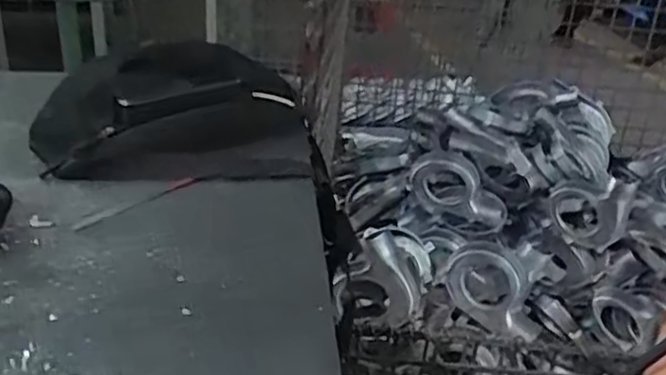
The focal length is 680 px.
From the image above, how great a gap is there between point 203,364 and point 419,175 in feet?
3.29

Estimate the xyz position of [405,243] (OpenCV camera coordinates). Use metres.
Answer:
(0.127, 0.099, 1.189)

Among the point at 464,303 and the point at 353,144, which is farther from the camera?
the point at 353,144

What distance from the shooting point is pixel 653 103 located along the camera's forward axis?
1.64 m

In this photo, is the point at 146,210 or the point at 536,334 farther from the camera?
the point at 536,334

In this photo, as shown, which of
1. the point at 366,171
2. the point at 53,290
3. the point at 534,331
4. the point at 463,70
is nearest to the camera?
the point at 53,290

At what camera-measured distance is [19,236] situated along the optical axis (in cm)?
50.2

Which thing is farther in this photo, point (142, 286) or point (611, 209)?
point (611, 209)

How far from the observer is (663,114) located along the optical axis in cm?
163.1

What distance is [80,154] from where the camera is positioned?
581 mm

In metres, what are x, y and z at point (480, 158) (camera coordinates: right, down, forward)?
(0.308, -0.060, 1.412)

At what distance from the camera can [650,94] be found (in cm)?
164.6

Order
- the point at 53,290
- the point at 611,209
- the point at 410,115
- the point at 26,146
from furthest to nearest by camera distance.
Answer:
the point at 410,115, the point at 611,209, the point at 26,146, the point at 53,290

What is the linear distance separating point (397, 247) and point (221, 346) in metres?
0.79

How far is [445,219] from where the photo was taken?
50.57 inches

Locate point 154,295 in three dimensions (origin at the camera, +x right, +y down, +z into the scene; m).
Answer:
(-0.119, 0.072, 0.451)

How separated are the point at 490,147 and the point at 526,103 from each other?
170mm

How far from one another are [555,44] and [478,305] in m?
0.97

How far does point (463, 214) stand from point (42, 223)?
0.92 meters

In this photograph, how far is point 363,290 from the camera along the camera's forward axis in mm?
1120

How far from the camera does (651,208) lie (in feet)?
4.59

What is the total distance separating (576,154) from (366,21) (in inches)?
31.40

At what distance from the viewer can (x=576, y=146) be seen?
1433mm
